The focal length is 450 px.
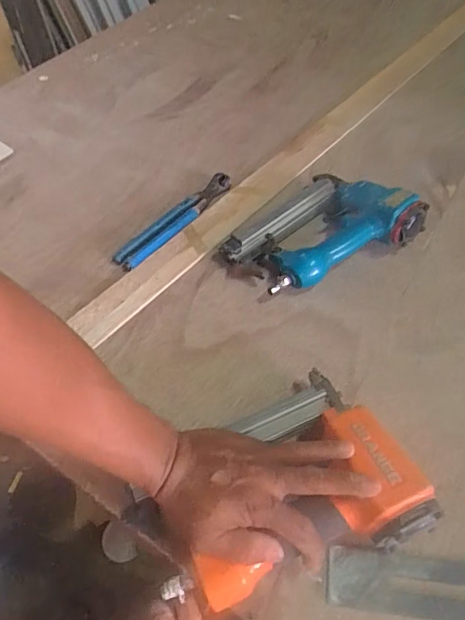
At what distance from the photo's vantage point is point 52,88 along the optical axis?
930 mm

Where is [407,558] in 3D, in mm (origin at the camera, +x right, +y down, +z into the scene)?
(145, 206, 374)

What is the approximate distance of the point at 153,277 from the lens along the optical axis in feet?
1.91

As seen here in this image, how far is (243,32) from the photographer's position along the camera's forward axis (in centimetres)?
106.3

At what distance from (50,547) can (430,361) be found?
3.522 feet

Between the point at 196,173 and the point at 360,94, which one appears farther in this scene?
the point at 360,94

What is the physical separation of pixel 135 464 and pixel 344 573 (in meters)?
0.20

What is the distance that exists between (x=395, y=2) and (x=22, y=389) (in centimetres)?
121.8

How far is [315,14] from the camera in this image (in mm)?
1077

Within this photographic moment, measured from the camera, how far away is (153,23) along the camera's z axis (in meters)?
1.09

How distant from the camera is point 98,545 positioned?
3.703 feet

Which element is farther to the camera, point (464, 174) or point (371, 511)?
point (464, 174)

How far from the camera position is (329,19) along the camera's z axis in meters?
1.06

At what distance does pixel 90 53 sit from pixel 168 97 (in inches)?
11.56

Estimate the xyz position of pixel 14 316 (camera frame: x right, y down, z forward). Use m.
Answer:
(-0.116, 0.003, 0.239)

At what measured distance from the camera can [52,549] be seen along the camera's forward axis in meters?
1.12

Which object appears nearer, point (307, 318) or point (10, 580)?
point (307, 318)

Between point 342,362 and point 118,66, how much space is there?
843 millimetres

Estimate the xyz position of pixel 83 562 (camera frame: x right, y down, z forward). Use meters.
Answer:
(-0.366, 0.620, 1.104)

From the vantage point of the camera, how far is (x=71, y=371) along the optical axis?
27.9cm

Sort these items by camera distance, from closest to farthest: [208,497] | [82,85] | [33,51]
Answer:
[208,497], [82,85], [33,51]

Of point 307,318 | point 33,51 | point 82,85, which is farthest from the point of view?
point 33,51

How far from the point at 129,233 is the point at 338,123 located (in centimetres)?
41.5
